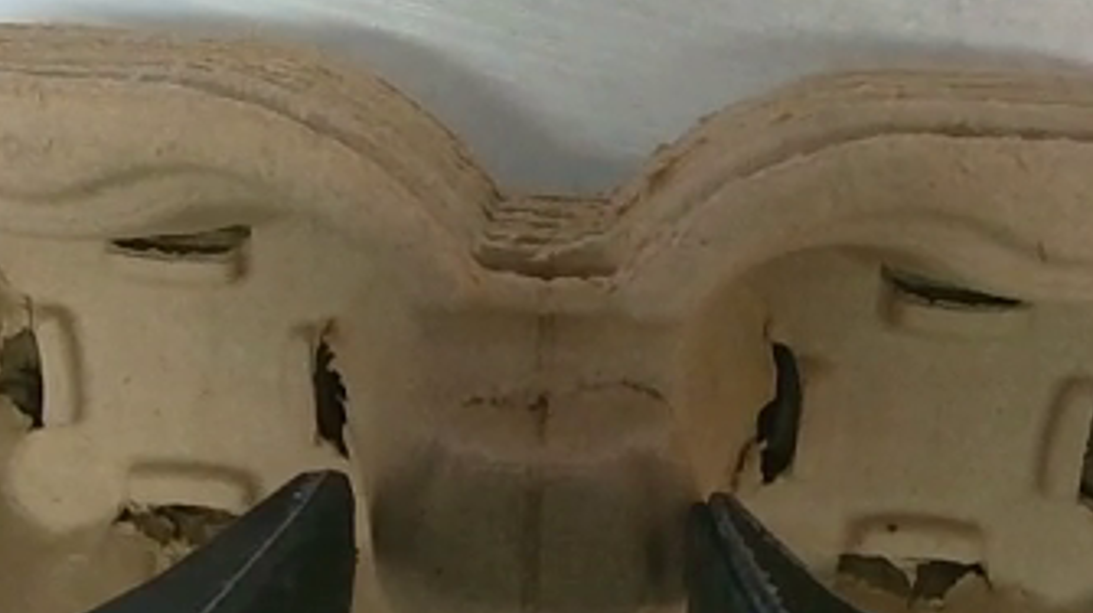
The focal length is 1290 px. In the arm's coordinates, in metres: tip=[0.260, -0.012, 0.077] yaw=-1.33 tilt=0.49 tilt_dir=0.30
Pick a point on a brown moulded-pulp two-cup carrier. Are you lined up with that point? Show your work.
Brown moulded-pulp two-cup carrier: pixel (533, 415)
Going straight down, the gripper lands at: (514, 510)
Error right in the picture ≈ 0.002 m
Error up in the picture ≈ 0.016 m
Picture right, in the arm's axes = (cos(yaw), sin(yaw)) = (cos(-1.33), sin(-1.33)) = (0.238, -0.971)
Picture up, in the arm's axes = (-sin(yaw), cos(yaw)) = (0.971, 0.238)
Move = error right × picture right + error up × picture up = 0.002 × (0.238, -0.971) + 0.016 × (0.971, 0.238) = (0.016, 0.002) m
New position = tip + move = (0.260, -0.012) + (0.016, 0.002) = (0.276, -0.010) m
Distance to move = √(0.016² + 0.002²) = 0.016 m
Lined up (within 0.02 m)? 0.016 < 0.02, so yes
